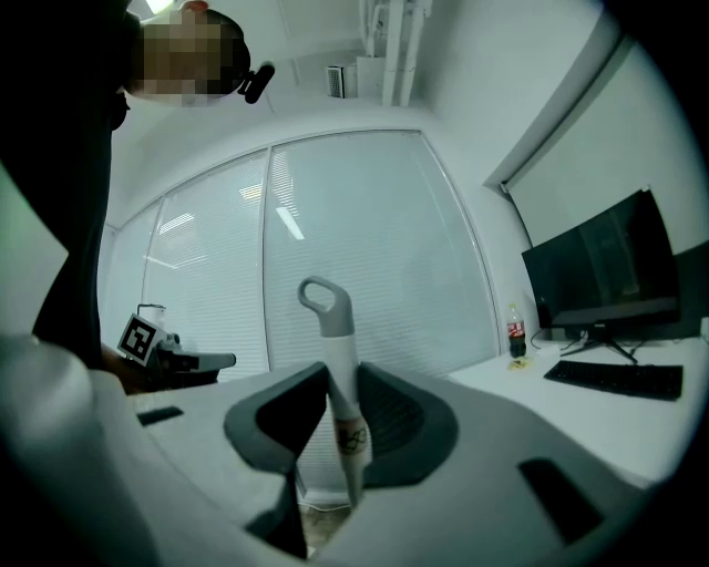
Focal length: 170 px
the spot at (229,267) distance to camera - 0.769 m
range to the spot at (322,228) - 0.803 m
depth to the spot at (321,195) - 0.839 m
